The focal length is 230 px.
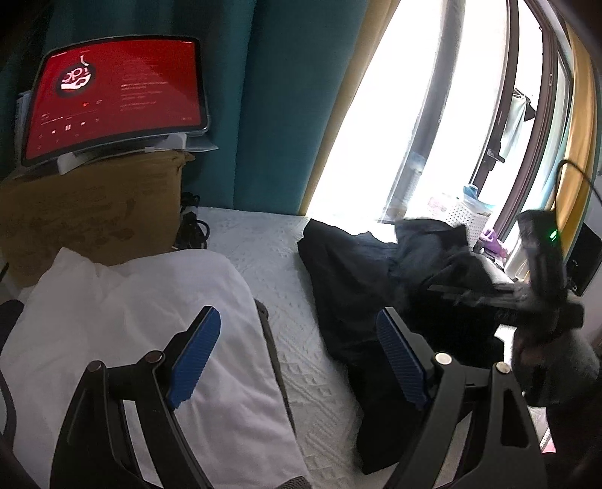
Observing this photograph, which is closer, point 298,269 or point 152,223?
point 152,223

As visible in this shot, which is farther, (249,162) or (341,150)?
(341,150)

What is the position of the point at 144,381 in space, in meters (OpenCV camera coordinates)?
(-0.050, 0.043, 0.054)

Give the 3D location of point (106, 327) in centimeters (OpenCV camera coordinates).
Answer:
(-16.6, 6.8, 14.2)

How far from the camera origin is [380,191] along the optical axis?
2.025 feet

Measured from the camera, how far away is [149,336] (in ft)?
0.511

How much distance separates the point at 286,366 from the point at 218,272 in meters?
0.120

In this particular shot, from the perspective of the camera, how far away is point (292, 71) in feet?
0.893

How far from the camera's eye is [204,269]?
0.235 m

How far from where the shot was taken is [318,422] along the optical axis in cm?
16.3

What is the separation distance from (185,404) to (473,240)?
701 millimetres

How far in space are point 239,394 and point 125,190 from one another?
255mm

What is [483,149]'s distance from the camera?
0.537 m

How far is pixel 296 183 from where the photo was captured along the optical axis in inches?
16.76

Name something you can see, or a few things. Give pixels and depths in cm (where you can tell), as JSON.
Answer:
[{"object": "cardboard box", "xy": [90, 211]}, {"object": "white basket", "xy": [467, 218], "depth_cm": 47.9}, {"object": "folded white garment", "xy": [143, 323], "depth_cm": 16.3}, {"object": "black garment", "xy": [361, 285], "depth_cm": 30.3}, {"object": "red-screened tablet", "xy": [112, 98]}, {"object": "white bed cover", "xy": [271, 256], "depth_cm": 34.8}]

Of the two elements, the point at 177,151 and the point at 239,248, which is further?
the point at 239,248

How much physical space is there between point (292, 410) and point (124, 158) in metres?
0.327

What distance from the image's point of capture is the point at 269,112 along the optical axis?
1.052ft
